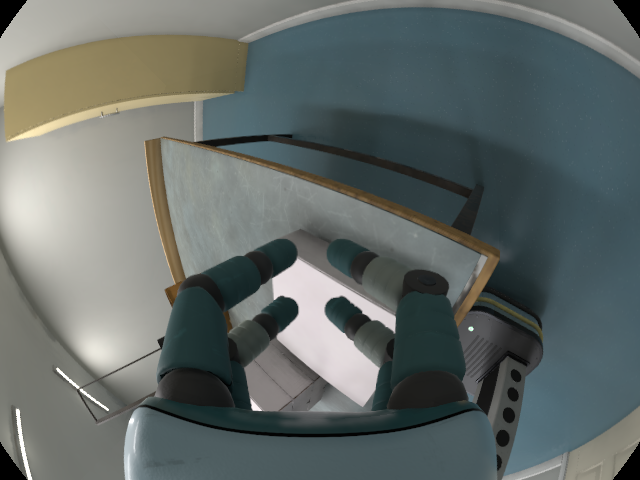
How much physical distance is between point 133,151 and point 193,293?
258.4 cm

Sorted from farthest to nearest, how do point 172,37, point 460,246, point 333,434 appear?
point 172,37
point 460,246
point 333,434

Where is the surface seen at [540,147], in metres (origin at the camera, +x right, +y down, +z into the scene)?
(0.778, -0.326, 0.486)

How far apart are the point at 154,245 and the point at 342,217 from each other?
2.82 m

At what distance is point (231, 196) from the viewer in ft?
1.34

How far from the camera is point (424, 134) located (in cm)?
78.9

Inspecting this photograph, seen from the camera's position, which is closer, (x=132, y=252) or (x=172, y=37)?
(x=172, y=37)

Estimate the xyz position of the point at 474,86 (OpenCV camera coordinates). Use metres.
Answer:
(0.573, -0.569, 0.572)

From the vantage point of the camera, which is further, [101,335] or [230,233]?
[101,335]

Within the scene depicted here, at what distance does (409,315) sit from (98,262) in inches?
117.71

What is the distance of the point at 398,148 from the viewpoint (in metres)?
0.89

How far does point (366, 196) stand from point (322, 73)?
112.3cm

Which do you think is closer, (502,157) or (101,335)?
(502,157)

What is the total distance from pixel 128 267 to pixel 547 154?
137.66 inches

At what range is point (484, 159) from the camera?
0.66m

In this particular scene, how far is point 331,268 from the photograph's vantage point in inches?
9.00

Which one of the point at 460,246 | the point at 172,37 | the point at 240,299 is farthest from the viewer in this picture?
the point at 172,37

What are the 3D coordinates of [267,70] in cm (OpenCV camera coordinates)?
(-35.4, -114.3, 121.4)

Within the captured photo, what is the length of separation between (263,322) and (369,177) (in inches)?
40.26

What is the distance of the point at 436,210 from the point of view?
34.16 inches

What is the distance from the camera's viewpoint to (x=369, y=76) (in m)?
0.83

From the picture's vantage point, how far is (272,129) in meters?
1.37

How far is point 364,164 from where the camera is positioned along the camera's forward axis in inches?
40.55
